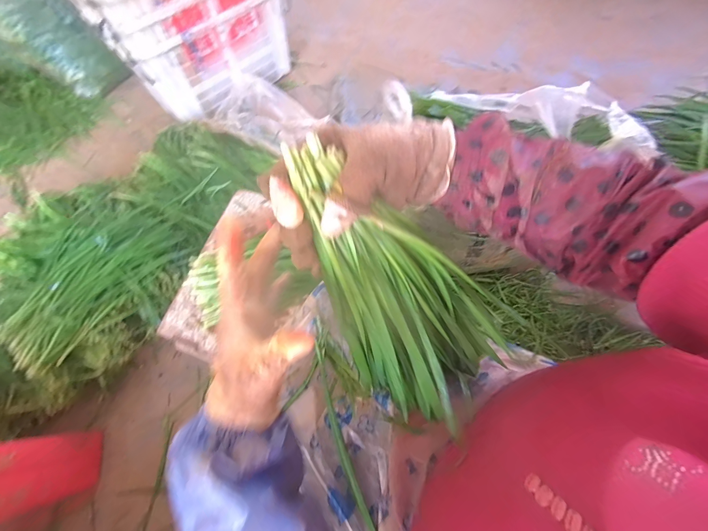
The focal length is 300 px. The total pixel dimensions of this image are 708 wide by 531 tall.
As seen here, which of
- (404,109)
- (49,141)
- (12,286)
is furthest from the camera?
(49,141)

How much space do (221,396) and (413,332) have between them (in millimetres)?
164

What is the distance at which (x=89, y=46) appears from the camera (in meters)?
1.17

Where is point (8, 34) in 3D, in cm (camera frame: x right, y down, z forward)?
(-121.8, -81.5, 104.8)

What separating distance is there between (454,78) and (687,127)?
0.89 metres

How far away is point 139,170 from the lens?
3.235 ft

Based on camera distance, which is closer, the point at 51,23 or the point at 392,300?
the point at 392,300

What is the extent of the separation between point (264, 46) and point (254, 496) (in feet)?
4.87

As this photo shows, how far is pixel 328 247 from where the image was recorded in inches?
8.80

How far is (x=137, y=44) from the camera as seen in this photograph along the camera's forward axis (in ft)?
3.02

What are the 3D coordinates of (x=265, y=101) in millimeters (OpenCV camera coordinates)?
(-360, -671, 1214)

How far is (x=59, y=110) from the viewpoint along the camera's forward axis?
1237mm

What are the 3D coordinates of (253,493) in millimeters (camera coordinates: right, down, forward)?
(-72, 162, 212)

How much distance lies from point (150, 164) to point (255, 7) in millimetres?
685

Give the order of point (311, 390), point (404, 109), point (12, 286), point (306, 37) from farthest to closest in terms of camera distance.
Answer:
point (306, 37), point (12, 286), point (404, 109), point (311, 390)

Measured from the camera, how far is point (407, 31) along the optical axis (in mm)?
1462

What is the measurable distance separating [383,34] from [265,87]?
0.69 m

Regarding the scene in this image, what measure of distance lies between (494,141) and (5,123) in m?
1.78

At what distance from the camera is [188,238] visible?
911 millimetres

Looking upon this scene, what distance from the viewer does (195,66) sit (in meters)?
1.07

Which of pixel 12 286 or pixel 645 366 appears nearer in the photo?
pixel 645 366

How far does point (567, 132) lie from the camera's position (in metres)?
0.66

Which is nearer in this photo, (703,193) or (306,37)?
(703,193)
